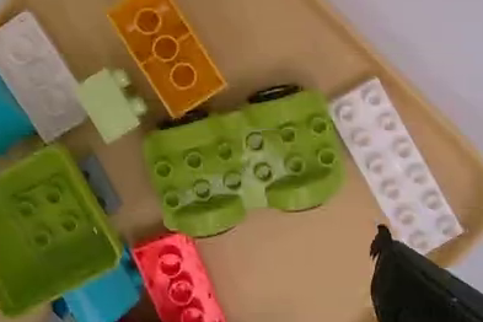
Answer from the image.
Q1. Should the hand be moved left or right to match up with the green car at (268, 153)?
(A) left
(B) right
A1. B

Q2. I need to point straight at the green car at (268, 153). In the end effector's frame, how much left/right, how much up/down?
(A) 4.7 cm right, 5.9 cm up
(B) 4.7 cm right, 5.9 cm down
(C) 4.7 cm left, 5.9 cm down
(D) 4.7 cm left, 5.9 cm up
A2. B

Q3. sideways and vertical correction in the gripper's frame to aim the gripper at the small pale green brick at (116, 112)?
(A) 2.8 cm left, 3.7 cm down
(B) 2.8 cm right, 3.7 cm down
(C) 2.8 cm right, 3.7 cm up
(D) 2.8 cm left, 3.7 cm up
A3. A

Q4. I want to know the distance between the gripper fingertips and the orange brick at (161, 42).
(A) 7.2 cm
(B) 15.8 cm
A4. B

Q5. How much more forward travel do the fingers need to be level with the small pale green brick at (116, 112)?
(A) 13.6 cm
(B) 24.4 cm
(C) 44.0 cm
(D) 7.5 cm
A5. A

